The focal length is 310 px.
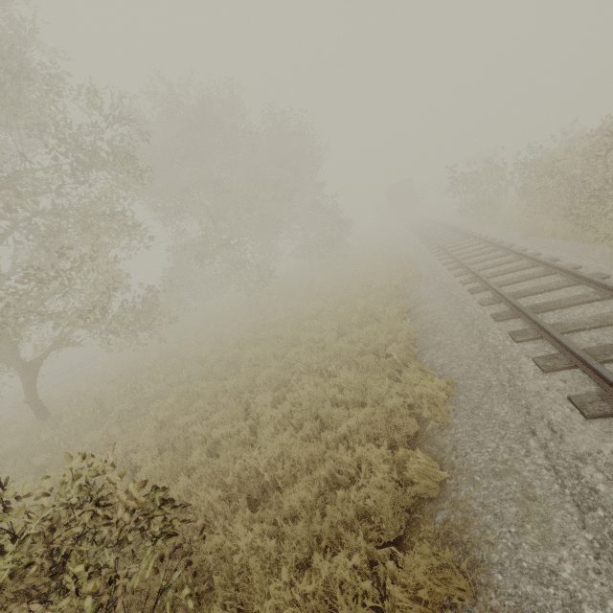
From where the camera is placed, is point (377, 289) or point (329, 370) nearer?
point (329, 370)

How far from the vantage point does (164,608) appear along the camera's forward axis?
3.87 metres

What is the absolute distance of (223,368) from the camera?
35.0ft

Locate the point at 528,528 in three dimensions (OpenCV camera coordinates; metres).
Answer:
(2.07, 2.07, 2.86)

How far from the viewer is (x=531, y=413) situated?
402 centimetres

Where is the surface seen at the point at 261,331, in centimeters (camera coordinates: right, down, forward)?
(-176, 100, 1213)

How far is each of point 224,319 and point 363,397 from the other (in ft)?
43.9

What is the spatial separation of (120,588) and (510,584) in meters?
3.31

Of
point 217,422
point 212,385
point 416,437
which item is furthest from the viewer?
point 212,385

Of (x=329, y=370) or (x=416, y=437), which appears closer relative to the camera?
(x=416, y=437)

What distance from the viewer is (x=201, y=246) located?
62.5 ft

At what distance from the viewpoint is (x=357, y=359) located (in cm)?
780

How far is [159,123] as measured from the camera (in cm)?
1906

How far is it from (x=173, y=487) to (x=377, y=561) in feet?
10.9

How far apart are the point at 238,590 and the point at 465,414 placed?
3.76m

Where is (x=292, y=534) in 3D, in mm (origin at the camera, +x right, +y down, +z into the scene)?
(-176, 2901, 3893)

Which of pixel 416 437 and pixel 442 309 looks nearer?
pixel 416 437

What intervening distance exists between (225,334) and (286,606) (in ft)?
44.0

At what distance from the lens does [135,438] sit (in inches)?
291

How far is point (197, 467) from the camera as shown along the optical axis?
590cm

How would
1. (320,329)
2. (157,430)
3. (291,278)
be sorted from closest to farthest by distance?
(157,430)
(320,329)
(291,278)

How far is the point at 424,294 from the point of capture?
10133mm
